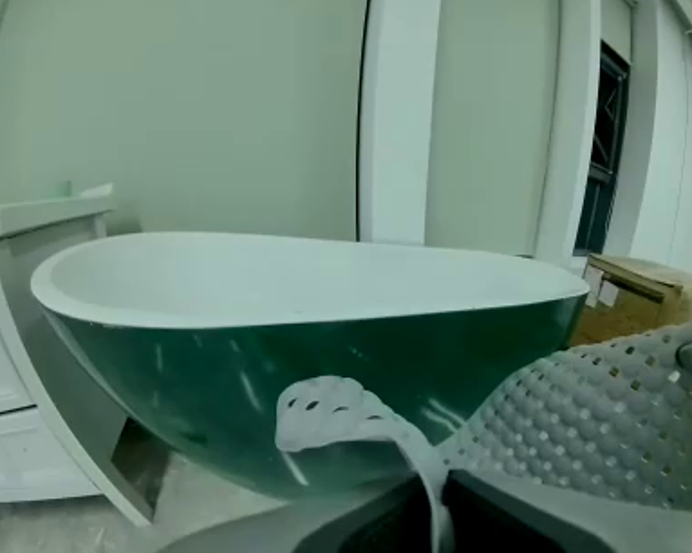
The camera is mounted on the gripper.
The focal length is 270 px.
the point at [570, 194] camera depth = 1.06m
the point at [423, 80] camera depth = 0.85m
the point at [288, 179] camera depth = 0.94m
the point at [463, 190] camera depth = 1.06m
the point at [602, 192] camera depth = 1.32m
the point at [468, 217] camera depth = 1.09m
